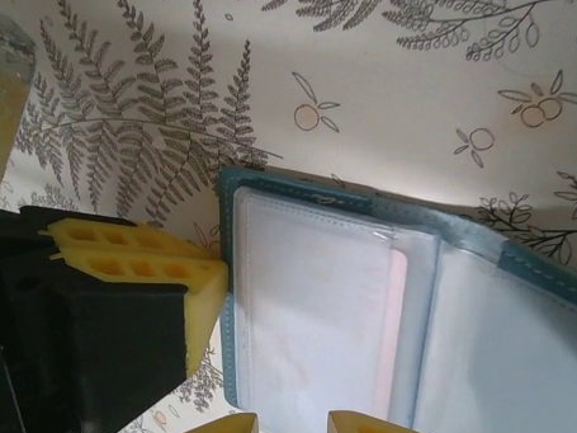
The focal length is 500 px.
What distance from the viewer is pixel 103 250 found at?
15.2 centimetres

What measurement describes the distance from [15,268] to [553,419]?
15.3 cm

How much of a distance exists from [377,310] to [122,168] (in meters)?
0.123

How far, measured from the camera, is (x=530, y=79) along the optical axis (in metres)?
0.117

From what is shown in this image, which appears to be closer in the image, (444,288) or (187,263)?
(444,288)

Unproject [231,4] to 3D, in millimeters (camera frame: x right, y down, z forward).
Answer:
(-18, -66, 157)

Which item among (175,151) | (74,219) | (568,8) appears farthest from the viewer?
(175,151)

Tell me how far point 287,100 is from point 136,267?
0.070m

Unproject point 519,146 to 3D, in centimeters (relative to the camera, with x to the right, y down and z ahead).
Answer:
(5.7, -1.7, 12.2)

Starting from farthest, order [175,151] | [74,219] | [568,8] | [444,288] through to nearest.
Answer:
[175,151] → [74,219] → [444,288] → [568,8]

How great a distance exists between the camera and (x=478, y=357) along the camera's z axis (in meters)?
0.142

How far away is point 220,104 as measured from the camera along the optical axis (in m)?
0.171

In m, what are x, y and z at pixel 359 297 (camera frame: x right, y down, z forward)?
(0.023, 0.026, 0.160)

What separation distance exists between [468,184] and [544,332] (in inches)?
1.74

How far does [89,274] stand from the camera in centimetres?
13.4

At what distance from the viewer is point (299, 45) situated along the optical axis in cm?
14.8

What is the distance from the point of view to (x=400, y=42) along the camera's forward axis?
0.132 metres

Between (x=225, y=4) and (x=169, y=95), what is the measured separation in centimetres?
4.1

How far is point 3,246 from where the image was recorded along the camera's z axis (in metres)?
0.137

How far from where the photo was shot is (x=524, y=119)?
12.0 cm

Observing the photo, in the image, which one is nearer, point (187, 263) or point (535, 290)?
point (535, 290)

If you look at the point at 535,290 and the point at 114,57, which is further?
the point at 114,57
